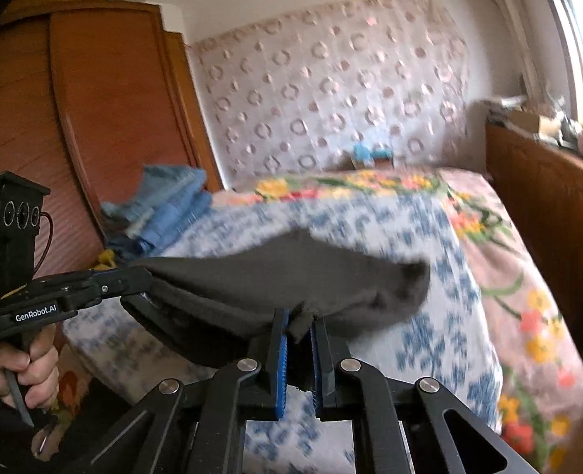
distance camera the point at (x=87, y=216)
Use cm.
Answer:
~76.0 cm
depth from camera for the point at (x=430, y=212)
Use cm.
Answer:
~40.4 cm
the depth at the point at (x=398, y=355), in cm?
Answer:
~20.3 cm
